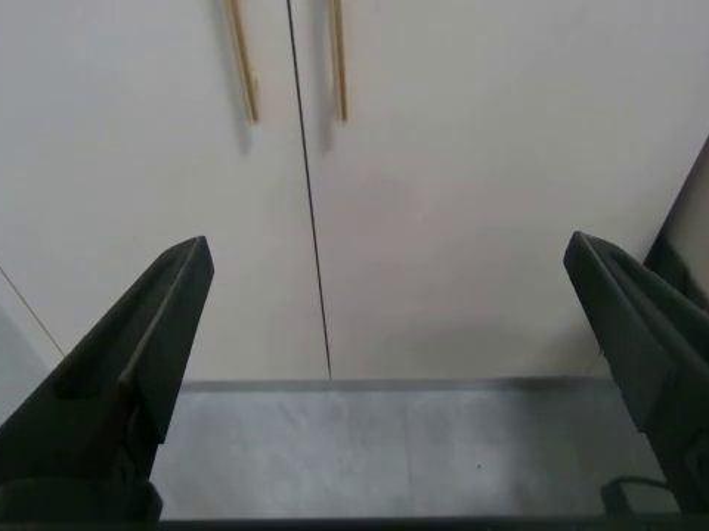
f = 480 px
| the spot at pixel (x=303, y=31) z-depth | 388 mm |
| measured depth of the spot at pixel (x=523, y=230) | 537 mm |
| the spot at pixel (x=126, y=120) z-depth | 439 mm |
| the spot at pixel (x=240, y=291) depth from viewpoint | 594 mm |
